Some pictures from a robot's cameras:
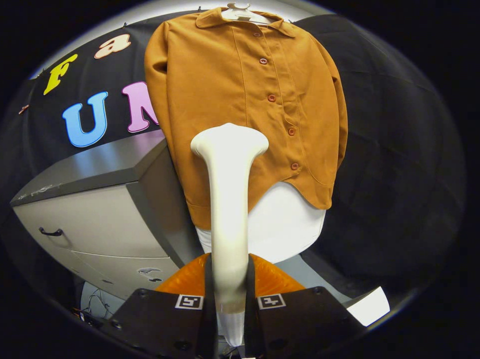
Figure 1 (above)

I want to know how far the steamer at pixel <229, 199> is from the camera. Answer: about 13.3 centimeters
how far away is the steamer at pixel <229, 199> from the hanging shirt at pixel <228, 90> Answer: about 24.3 centimeters
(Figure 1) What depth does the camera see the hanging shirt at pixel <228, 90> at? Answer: about 25.8 centimeters
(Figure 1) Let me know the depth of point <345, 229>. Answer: about 74.6 centimeters
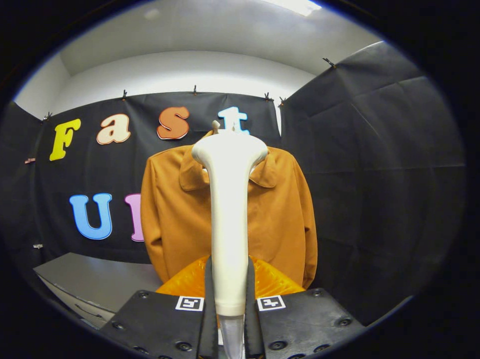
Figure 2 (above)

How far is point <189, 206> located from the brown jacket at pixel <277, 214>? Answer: about 21.9 centimeters
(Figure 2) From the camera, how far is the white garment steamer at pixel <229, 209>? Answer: about 12.7 centimeters
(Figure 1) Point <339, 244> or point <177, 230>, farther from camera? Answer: point <339, 244>
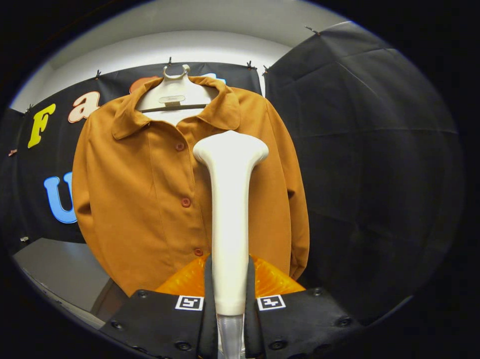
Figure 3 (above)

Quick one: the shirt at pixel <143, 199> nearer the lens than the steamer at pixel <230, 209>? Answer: no
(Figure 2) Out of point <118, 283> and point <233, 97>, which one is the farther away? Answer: point <233, 97>
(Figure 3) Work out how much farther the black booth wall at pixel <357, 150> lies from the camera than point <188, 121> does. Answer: about 24.3 centimeters
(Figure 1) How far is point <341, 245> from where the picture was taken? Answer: about 76.8 centimeters
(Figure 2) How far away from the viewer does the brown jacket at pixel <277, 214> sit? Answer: about 40.3 centimeters
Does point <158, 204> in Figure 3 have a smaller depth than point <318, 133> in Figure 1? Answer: yes
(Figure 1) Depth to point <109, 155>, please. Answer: about 20.4 centimeters
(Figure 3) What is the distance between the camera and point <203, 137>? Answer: about 27.0 centimeters
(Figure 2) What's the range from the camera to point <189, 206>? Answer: about 35.7 centimeters
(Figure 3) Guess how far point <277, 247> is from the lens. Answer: about 29.7 centimeters
